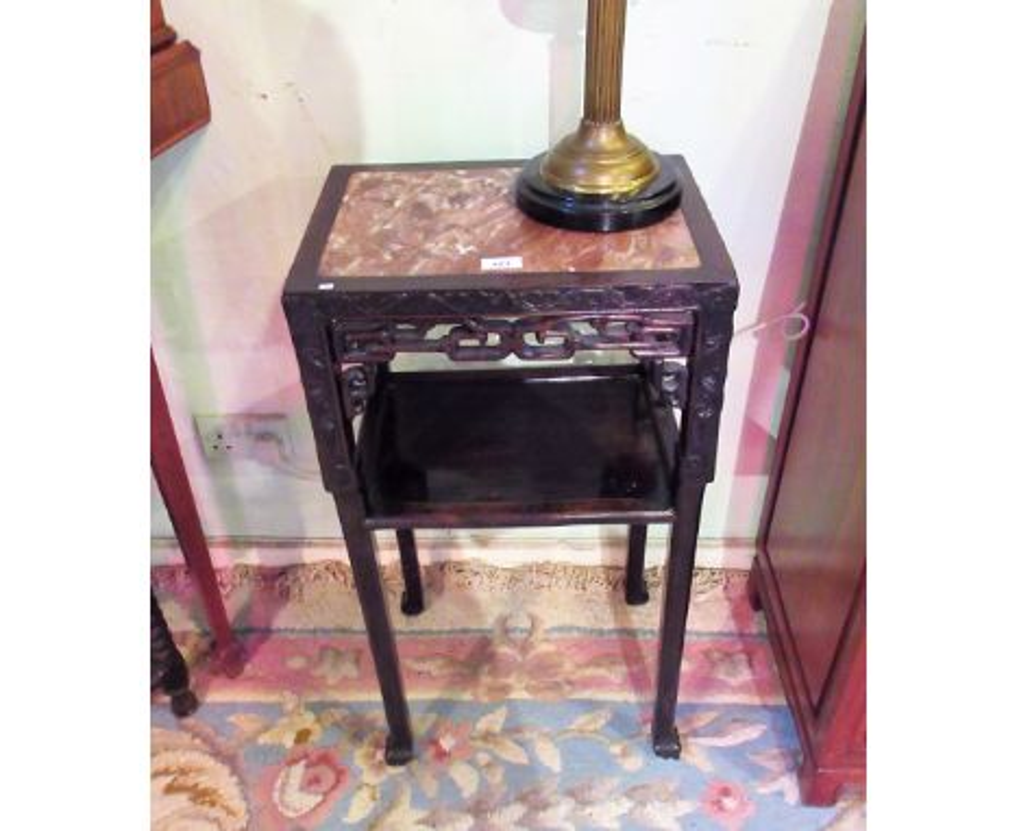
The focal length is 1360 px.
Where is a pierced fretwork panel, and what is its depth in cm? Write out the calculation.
Location: (517, 336)
Opposite edges: (334, 340), (691, 331)
Span in pixels = sqrt((691 - 334)**2 + (340 - 331)**2) = 357 px
Actual span ~ 37.6 cm
Depth = focal length * actual span / span in pixels = 1360 * 37.6 / 357 = 143.2 cm
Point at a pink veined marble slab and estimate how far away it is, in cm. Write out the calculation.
Location: (480, 229)
Opposite edges: (336, 220), (693, 251)
Span in pixels = sqrt((693 - 336)**2 + (251 - 220)**2) = 358 px
Actual span ~ 39.1 cm
Depth = focal length * actual span / span in pixels = 1360 * 39.1 / 358 = 148.5 cm
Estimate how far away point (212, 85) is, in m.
1.658
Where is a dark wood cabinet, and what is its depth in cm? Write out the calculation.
Location: (824, 499)
Opposite edges: (811, 799), (856, 81)
Span in pixels = sqrt((856 - 811)**2 + (799 - 81)**2) = 719 px
Actual span ~ 89.1 cm
Depth = focal length * actual span / span in pixels = 1360 * 89.1 / 719 = 168.5 cm
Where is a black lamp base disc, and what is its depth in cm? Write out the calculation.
Location: (597, 205)
Opposite edges: (517, 201), (678, 203)
Span in pixels = sqrt((678 - 517)**2 + (203 - 201)**2) = 161 px
Actual span ~ 17.5 cm
Depth = focal length * actual span / span in pixels = 1360 * 17.5 / 161 = 147.8 cm
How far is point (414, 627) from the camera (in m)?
2.041
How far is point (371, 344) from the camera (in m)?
1.433
